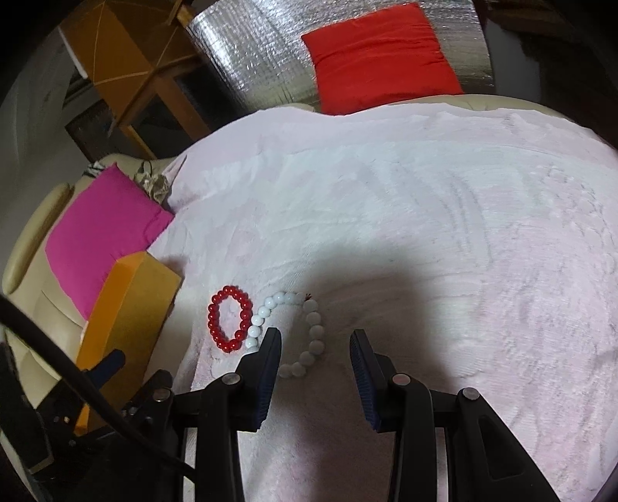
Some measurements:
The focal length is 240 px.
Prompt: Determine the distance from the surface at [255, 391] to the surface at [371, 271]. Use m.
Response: 0.116

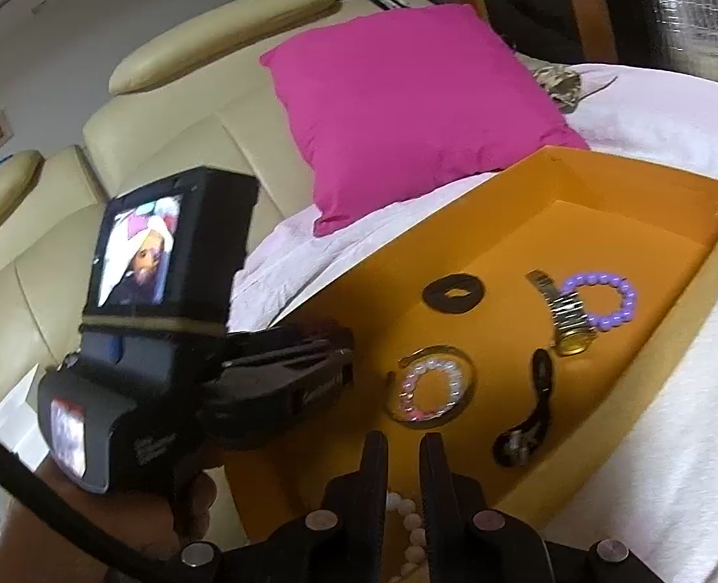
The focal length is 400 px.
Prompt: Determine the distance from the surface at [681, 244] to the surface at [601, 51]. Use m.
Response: 0.755

